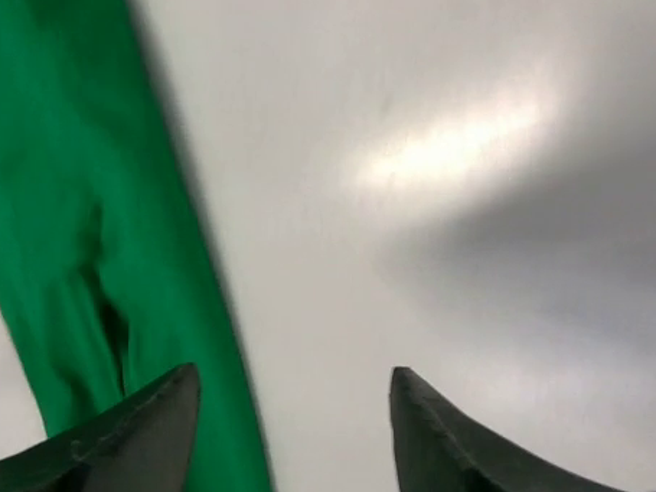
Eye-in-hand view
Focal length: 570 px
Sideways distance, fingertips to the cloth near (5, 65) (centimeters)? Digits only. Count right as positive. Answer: -13.3
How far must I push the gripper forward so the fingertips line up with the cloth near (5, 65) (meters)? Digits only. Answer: 0.159
